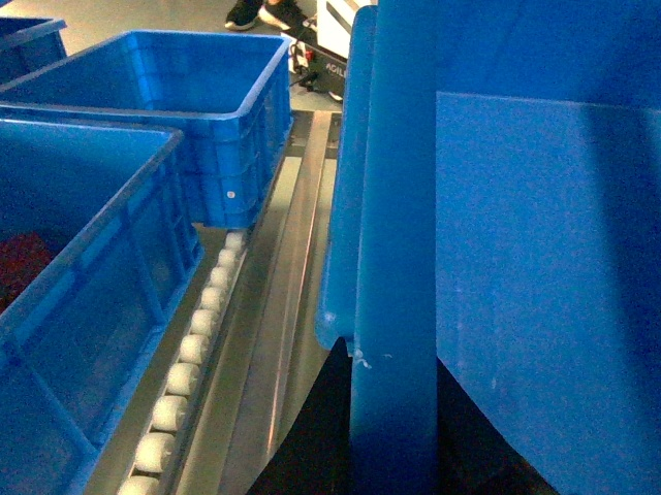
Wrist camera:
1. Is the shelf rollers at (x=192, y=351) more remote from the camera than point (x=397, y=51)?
yes
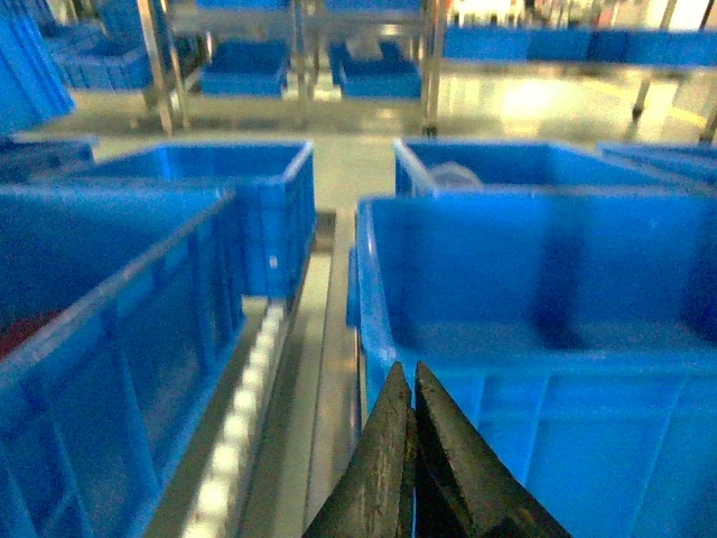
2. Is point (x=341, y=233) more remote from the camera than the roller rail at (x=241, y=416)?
yes
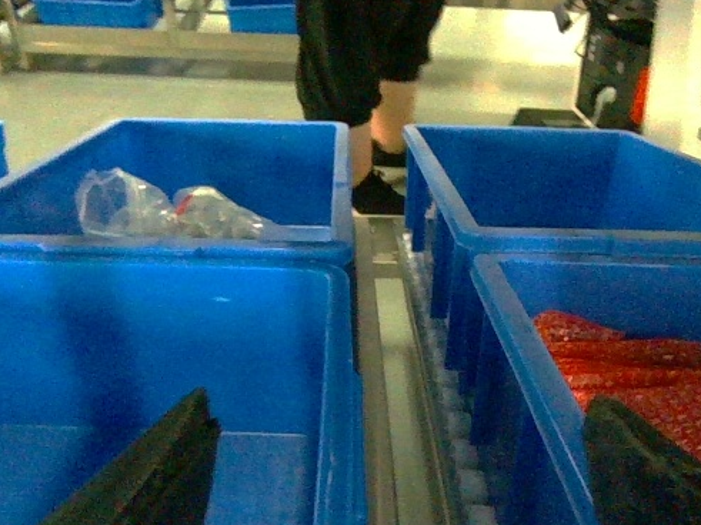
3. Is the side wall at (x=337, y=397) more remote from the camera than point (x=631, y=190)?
no
